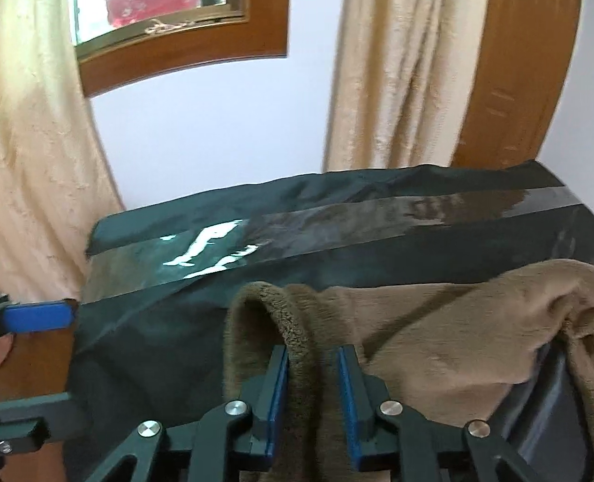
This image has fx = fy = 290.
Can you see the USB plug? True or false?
false
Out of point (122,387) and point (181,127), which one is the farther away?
point (181,127)
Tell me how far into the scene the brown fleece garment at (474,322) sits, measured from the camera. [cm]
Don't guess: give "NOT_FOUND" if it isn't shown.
approximately 13.4 cm
